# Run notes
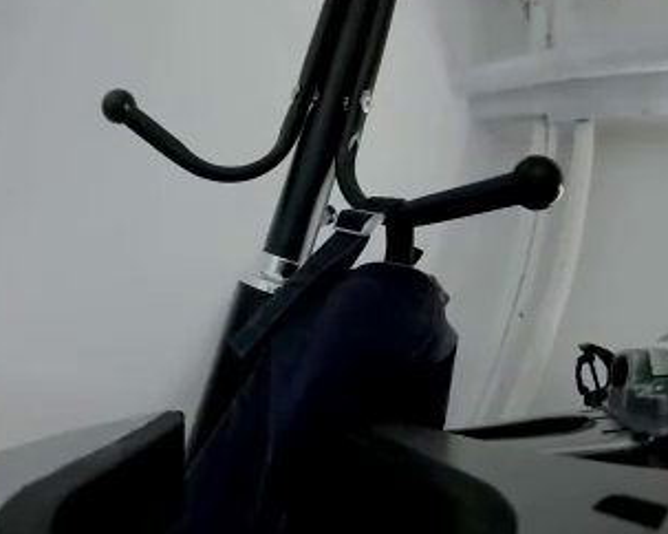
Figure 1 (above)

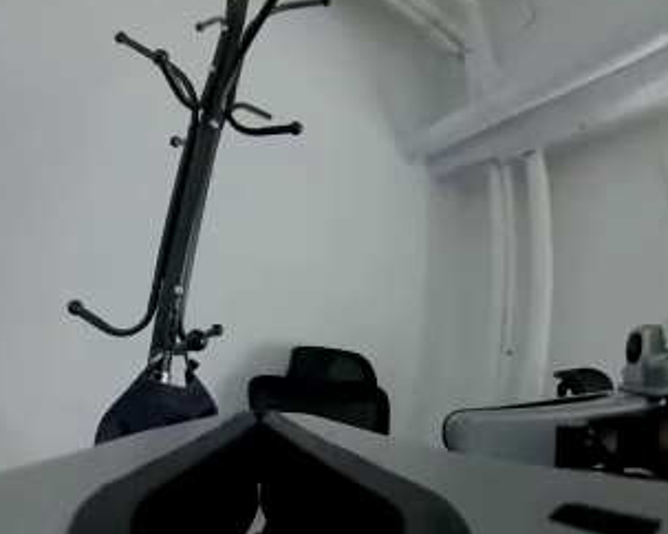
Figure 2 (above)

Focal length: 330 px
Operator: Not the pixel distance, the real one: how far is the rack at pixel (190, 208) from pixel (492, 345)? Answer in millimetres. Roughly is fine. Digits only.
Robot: 1425
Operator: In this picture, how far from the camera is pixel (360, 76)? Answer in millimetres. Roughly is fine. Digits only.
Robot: 1581
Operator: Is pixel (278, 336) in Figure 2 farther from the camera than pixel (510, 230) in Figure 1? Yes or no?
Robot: No
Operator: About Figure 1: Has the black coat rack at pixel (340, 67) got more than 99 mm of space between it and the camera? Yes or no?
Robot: Yes
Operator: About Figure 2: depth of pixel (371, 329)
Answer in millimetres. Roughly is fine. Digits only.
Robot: 1448
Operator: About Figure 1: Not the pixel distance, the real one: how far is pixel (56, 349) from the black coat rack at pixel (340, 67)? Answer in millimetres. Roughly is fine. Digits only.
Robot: 824
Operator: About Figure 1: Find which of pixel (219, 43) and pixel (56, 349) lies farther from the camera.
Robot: pixel (219, 43)
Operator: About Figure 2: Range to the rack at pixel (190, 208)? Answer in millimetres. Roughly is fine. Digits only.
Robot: 409
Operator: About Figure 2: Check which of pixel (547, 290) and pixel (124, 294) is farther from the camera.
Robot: pixel (547, 290)
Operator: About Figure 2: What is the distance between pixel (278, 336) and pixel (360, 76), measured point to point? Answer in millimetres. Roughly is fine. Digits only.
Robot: 1335
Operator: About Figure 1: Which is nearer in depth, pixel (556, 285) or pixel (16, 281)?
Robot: pixel (16, 281)
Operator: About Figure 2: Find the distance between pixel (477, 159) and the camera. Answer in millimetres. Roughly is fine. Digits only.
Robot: 1609
